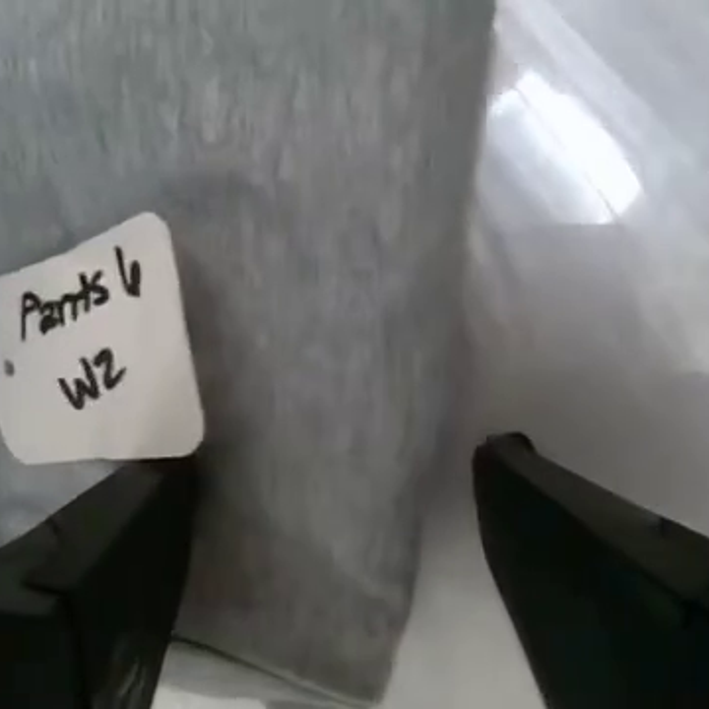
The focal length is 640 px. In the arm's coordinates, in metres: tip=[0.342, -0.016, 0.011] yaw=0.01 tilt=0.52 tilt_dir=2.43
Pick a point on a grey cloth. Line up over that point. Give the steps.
Grey cloth: pixel (262, 119)
Where the gripper would land: (331, 465)
Error right in the image ≈ -0.010 m
Error up in the image ≈ 0.058 m
Image right, in the arm's axes = (cos(yaw), sin(yaw)) = (cos(0.01), sin(0.01)) = (1.000, 0.010)
Image up, in the arm's axes = (-sin(yaw), cos(yaw)) = (-0.010, 1.000)
Move = error right × image right + error up × image up = -0.010 × (1.000, 0.010) + 0.058 × (-0.010, 1.000) = (-0.011, 0.058) m
Goal = tip + move = (0.342, -0.016) + (-0.011, 0.058) = (0.331, 0.042) m
Distance to move = √((-0.011)² + 0.058²) = 0.059 m
Already lined up (within 0.02 m)? 0.059 ≥ 0.02, so no
